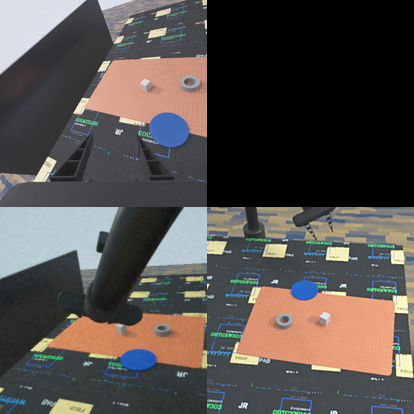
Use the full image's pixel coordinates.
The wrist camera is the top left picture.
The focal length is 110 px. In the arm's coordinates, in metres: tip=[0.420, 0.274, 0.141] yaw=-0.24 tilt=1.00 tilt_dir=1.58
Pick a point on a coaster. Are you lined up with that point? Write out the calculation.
Coaster: at (169, 129)
Spot straight below the gripper: (137, 159)
Offset right in the image ≈ 0.094 m
Offset up in the image ≈ 0.064 m
Image right, in the arm's axes = (cos(yaw), sin(yaw)) = (cos(-0.24), sin(-0.24)) = (0.971, -0.238)
Image up, in the arm's axes = (-sin(yaw), cos(yaw)) = (0.238, 0.971)
Move = offset right · image right + offset up · image up = 0.094 · (0.971, -0.238) + 0.064 · (0.238, 0.971) = (0.107, 0.040) m
Goal = tip + move = (0.420, 0.274) + (0.107, 0.040) = (0.527, 0.314) m
Length of the move = √(0.107² + 0.040²) = 0.114 m
Lined up (within 0.02 m)? 0.114 ≥ 0.02, so no
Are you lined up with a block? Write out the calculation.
Block: at (146, 85)
Spot straight below the gripper: (137, 159)
Offset right in the image ≈ 0.060 m
Offset up in the image ≈ 0.217 m
Image right, in the arm's axes = (cos(yaw), sin(yaw)) = (cos(-0.24), sin(-0.24)) = (0.971, -0.238)
Image up, in the arm's axes = (-sin(yaw), cos(yaw)) = (0.238, 0.971)
Move = offset right · image right + offset up · image up = 0.060 · (0.971, -0.238) + 0.217 · (0.238, 0.971) = (0.110, 0.196) m
Goal = tip + move = (0.420, 0.274) + (0.110, 0.196) = (0.530, 0.470) m
Length of the move = √(0.110² + 0.196²) = 0.225 m
Lined up (within 0.02 m)? 0.225 ≥ 0.02, so no
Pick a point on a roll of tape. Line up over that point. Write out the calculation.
Roll of tape: at (190, 80)
Spot straight below the gripper: (137, 159)
Offset right in the image ≈ 0.196 m
Offset up in the image ≈ 0.217 m
Image right, in the arm's axes = (cos(yaw), sin(yaw)) = (cos(-0.24), sin(-0.24)) = (0.971, -0.238)
Image up, in the arm's axes = (-sin(yaw), cos(yaw)) = (0.238, 0.971)
Move = offset right · image right + offset up · image up = 0.196 · (0.971, -0.238) + 0.217 · (0.238, 0.971) = (0.242, 0.164) m
Goal = tip + move = (0.420, 0.274) + (0.242, 0.164) = (0.662, 0.438) m
Length of the move = √(0.242² + 0.164²) = 0.292 m
Lined up already (within 0.02 m)? 0.292 ≥ 0.02, so no
